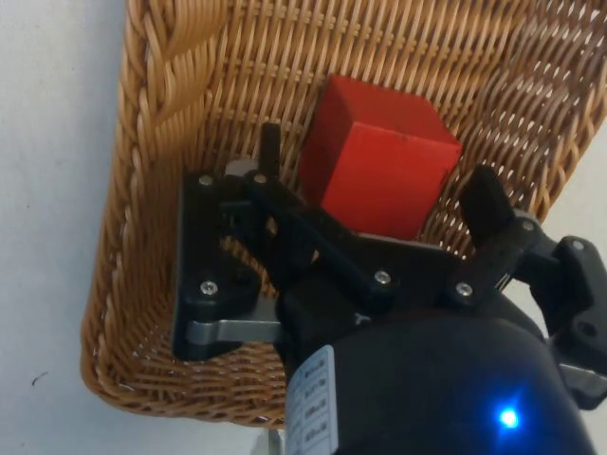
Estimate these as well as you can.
What's the z-distance of point [158, 213] from the camera? approx. 10.4in
What is the true 3D distance from point [88, 322] to point [19, 282]? approx. 3.3in
Which would the camera see as farther away: point [19, 282] or point [29, 113]? point [19, 282]
What's the z-distance of point [142, 281] from the camera? approx. 11.3in
How distant is point [29, 113] from point [142, 281]? approx. 3.7in
How far off is point [372, 102] from point [158, 213]? approx. 4.3in
Need depth of point [88, 322] from the camera. approx. 10.4in
